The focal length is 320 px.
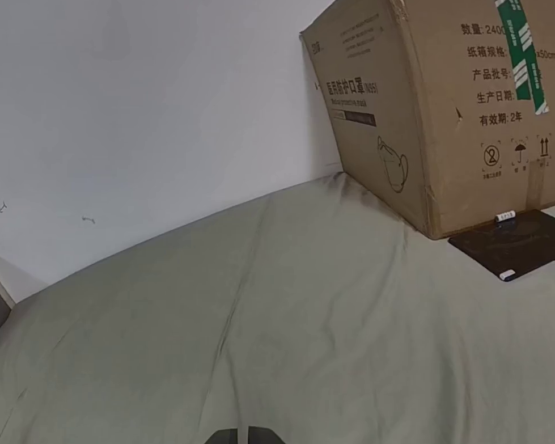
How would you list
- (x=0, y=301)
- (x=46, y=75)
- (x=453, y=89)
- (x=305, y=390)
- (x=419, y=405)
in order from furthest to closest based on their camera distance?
1. (x=0, y=301)
2. (x=46, y=75)
3. (x=453, y=89)
4. (x=305, y=390)
5. (x=419, y=405)

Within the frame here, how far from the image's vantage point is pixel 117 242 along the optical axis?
44.10 inches

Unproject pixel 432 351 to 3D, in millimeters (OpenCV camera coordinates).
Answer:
(199, 149, 352)

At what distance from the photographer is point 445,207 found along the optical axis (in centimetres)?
56.6

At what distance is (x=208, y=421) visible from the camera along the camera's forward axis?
0.340 meters

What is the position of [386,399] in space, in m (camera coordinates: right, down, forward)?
(0.129, 0.189, 0.308)

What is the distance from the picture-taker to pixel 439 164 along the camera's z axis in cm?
53.7

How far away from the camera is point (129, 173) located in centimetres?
104.8

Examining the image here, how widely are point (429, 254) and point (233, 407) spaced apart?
418mm

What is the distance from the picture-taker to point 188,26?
921mm

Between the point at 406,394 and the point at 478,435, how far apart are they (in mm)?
96

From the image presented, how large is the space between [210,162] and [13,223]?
84.3 centimetres

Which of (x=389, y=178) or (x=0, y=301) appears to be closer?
(x=389, y=178)

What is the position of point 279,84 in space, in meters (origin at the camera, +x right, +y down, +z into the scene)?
(0.015, -0.460, 1.031)

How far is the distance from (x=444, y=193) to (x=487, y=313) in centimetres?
24.9

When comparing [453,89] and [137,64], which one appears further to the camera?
[137,64]

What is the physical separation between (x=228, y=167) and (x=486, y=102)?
2.662ft

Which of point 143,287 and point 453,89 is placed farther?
point 143,287

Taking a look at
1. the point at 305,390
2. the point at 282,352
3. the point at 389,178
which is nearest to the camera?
the point at 305,390

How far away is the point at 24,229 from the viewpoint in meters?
1.029

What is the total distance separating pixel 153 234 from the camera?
1134 millimetres

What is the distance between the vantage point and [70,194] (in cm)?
103.0

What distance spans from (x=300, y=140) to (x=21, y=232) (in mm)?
1136
